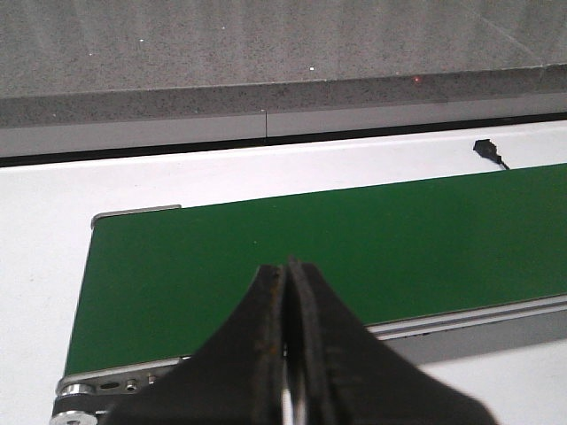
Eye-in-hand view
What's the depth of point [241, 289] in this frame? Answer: 342 mm
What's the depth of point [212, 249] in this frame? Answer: 371 mm
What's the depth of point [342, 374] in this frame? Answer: 67 mm
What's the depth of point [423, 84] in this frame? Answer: 571 mm
